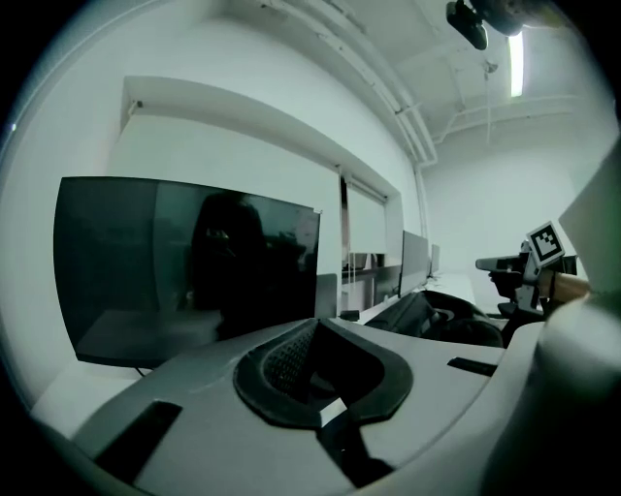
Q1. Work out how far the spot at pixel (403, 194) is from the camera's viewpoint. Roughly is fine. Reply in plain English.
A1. The camera is separated from the spot at pixel (403, 194) by 1.52 m.

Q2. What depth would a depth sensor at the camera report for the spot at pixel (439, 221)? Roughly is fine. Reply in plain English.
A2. The z-distance from the camera to the spot at pixel (439, 221) is 2.03 m.

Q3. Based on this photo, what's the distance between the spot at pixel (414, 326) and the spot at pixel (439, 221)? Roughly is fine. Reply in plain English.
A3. The vector from the spot at pixel (414, 326) to the spot at pixel (439, 221) has a length of 2.70 m.

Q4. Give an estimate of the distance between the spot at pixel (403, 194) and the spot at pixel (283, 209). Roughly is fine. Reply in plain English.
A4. The actual distance between the spot at pixel (403, 194) and the spot at pixel (283, 209) is close to 1.75 m.

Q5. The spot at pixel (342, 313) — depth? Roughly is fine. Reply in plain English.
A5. The spot at pixel (342, 313) is at a depth of 0.64 m.

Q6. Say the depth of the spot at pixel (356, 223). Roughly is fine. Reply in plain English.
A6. The spot at pixel (356, 223) lies at roughly 1.19 m from the camera.

